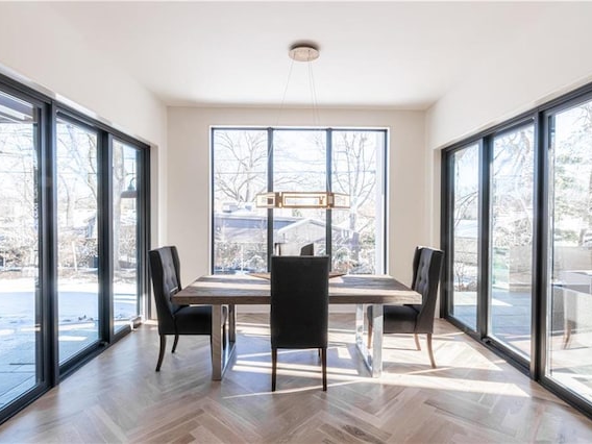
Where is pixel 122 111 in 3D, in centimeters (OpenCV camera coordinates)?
(-174, -111, 379)

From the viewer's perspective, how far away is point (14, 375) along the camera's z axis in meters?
2.68

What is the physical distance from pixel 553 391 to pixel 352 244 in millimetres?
2940

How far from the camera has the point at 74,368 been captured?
3271mm

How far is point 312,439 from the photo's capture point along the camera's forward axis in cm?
226

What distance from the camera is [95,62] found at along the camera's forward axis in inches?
130

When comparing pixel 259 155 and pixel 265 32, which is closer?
pixel 265 32

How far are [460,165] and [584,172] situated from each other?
6.63 feet

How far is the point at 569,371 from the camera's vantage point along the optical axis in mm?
2717

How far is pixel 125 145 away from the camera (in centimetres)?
440

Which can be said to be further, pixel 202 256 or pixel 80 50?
pixel 202 256

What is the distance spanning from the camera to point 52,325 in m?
2.93

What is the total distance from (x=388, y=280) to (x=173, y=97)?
3366 millimetres

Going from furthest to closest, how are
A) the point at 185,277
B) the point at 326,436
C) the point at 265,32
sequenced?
the point at 185,277 > the point at 265,32 > the point at 326,436

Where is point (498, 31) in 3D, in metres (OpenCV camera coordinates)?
(1.59, -1.49, 2.90)

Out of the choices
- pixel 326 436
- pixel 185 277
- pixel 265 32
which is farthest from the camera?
pixel 185 277

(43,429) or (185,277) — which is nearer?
(43,429)

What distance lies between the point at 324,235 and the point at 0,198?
3647mm

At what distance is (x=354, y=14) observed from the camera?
2.66m

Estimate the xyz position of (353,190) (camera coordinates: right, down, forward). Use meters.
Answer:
(0.82, -0.45, 5.30)

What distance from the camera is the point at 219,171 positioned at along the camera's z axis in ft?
17.3

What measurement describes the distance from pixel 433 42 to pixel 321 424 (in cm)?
303

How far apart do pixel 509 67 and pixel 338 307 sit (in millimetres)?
3484
